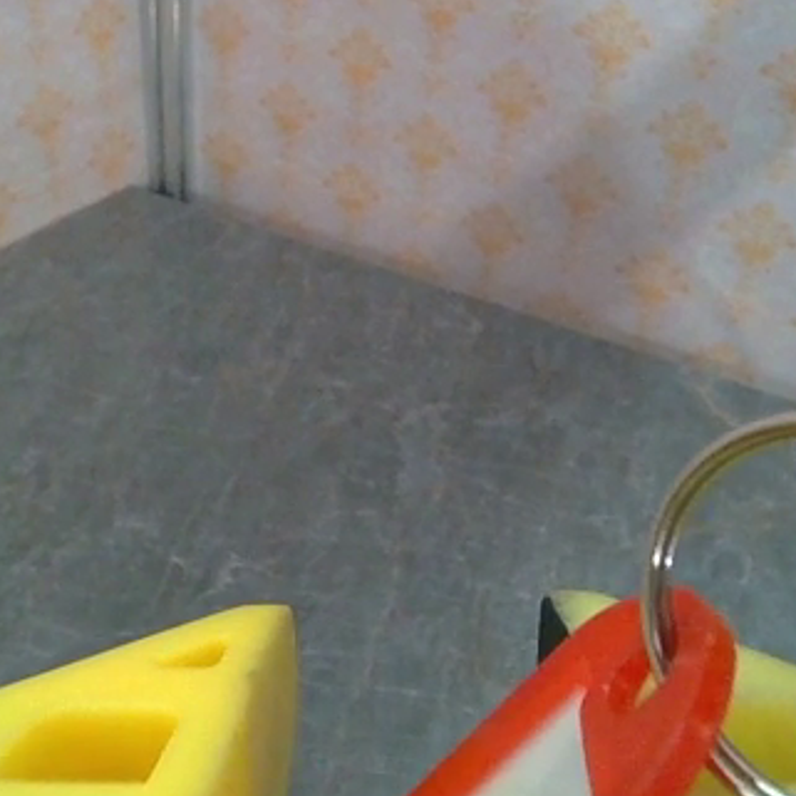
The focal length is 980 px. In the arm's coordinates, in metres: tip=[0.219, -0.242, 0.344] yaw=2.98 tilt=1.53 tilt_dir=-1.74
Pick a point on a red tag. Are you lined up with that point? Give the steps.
Red tag: at (554, 762)
Where the gripper would land if lowered straight down: below the image
Gap right in the image ≈ 0.008 m
Gap up in the image ≈ -0.021 m, ignoring height (the point only appears above the landing spot because of the viewpoint)
Image right, in the arm's axes = (cos(yaw), sin(yaw)) = (cos(2.98), sin(2.98)) = (-0.987, 0.161)
Image up, in the arm's axes = (-sin(yaw), cos(yaw)) = (-0.161, -0.987)
Move = gap right * image right + gap up * image up = 0.008 * (-0.987, 0.161) + (-0.021) * (-0.161, -0.987) = (-0.005, 0.022) m
Goal = tip + move = (0.219, -0.242) + (-0.005, 0.022) = (0.214, -0.220) m
Length of the move = sqrt((-0.005)^2 + 0.022^2) = 0.023 m
Lined up (within 0.02 m)? 0.023 >= 0.02, so no
